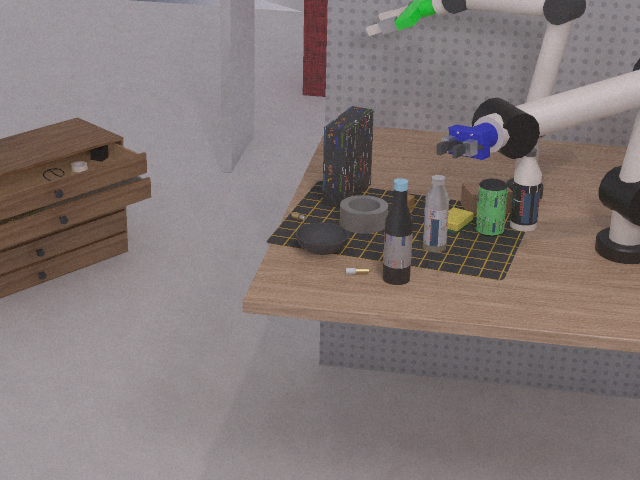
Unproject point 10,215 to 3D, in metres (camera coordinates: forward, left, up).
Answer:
(4.244, 0.972, 0.077)

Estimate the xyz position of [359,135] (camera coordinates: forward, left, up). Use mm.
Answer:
(3273, -96, 253)

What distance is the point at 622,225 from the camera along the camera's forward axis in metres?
3.028

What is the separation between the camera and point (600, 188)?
305.1 centimetres

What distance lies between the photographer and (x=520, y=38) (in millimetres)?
3621

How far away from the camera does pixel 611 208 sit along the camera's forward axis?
3044 mm

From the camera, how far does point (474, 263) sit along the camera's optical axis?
3022 mm

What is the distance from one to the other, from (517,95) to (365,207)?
0.706m

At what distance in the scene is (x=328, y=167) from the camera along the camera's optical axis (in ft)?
10.667

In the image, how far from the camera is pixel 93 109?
20.282 feet

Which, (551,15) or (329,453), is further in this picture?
(329,453)

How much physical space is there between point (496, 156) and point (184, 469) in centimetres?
118.7

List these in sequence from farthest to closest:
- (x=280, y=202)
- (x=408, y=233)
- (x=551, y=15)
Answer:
(x=280, y=202) → (x=551, y=15) → (x=408, y=233)

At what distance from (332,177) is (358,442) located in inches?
34.99

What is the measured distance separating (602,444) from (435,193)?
3.809 feet

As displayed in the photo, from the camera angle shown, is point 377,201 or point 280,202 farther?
point 280,202

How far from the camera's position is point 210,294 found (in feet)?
14.969
